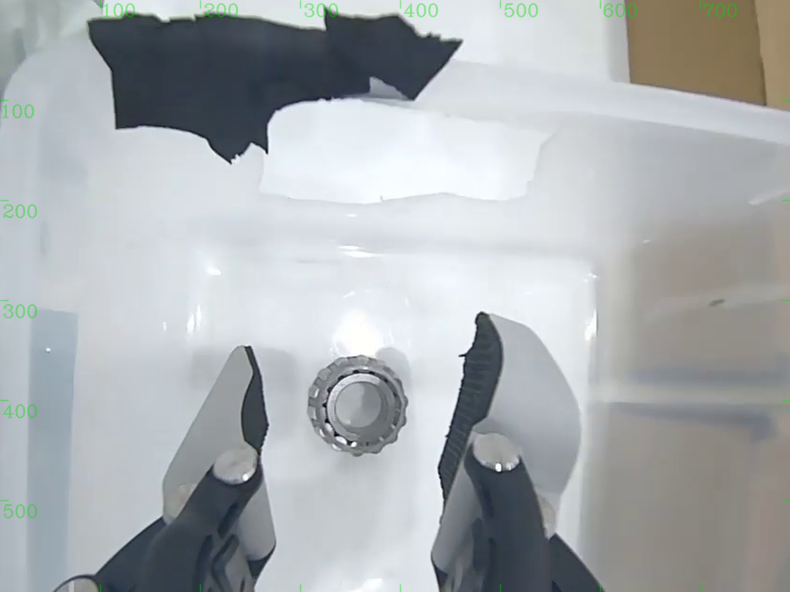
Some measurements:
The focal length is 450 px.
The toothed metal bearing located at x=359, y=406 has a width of 4 centimeters.
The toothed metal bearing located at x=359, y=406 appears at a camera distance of 17 centimeters.
